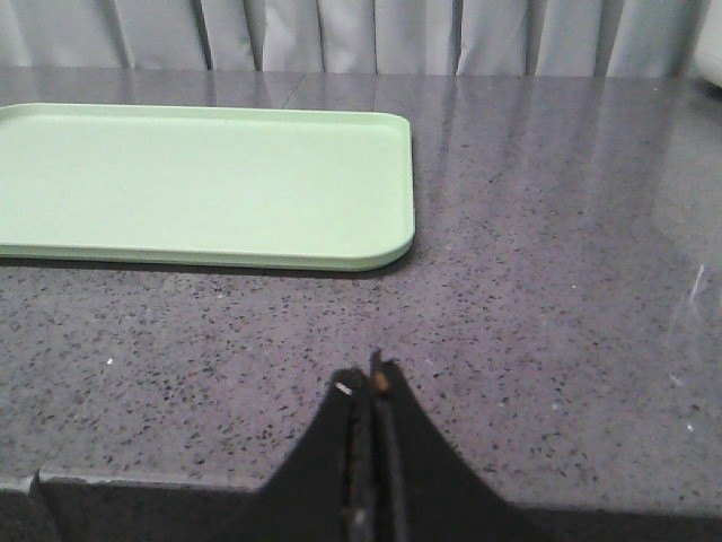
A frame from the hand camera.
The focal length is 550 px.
How far would I have to move to get from the spot at pixel (60, 409) to the spot at pixel (273, 283) in a straight line? (in cm) Just the number.
10.9
hey which is further back, the spot at pixel (273, 283) or the spot at pixel (60, 409)
spot at pixel (273, 283)
What depth does the camera see the spot at pixel (239, 132) at? (in cm) Just the number.
48.7
What's the z-distance of the spot at pixel (78, 297) from the camera? (in cm) Just the number.
27.3
I want to know how far the spot at pixel (78, 297) is from the spot at pixel (411, 49). (in cm) Just the number.
56.6
How far into the scene is the spot at pixel (38, 483), counting from the camera? (in cm) Just the number.
18.2
The spot at pixel (574, 295) is how far from the spot at pixel (239, 132)? (in cm) Just the number.
32.4
